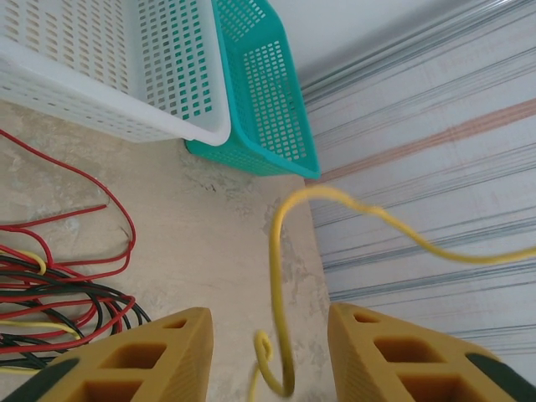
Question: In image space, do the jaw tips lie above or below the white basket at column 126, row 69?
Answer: Below

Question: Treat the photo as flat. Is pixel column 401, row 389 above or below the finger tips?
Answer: Below

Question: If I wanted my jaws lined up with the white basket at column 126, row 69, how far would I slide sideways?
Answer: Left 16.6 centimeters

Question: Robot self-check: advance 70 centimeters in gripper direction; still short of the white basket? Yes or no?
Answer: No

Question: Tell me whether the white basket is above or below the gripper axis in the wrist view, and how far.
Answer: Up 4.2 centimeters

